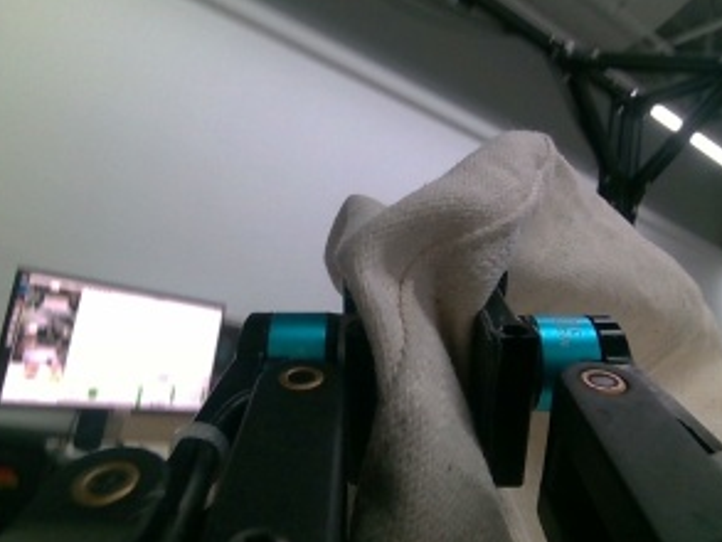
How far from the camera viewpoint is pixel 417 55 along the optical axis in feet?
12.481

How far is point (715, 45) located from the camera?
3.866 metres

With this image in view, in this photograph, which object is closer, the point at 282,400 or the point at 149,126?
the point at 282,400

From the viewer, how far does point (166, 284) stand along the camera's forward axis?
2968 mm

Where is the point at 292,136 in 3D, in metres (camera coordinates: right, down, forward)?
(-0.428, -0.834, 3.335)

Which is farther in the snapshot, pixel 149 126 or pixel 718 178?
pixel 718 178

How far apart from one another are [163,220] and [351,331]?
3.084 metres

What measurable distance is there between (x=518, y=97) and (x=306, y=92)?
6.088 feet

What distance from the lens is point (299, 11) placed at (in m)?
3.385

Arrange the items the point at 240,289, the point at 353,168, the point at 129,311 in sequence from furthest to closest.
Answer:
the point at 353,168, the point at 240,289, the point at 129,311

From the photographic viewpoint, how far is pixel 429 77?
12.643 ft

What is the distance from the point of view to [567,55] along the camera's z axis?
1.445m

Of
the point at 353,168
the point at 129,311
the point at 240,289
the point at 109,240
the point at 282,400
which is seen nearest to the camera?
the point at 282,400

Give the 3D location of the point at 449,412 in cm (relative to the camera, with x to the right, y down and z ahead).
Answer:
(1.4, 2.2, 8.3)

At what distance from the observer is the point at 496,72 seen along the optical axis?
4167mm

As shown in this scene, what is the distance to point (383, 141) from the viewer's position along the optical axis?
3.657 m

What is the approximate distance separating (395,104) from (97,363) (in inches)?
109.10

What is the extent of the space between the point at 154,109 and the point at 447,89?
2068 mm

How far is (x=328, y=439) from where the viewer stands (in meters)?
0.063

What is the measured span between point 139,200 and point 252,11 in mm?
1354

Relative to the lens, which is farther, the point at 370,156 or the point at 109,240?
the point at 370,156

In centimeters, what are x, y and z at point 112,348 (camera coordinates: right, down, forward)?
(-73.1, 22.8, 157.8)

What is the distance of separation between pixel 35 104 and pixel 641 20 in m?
3.900
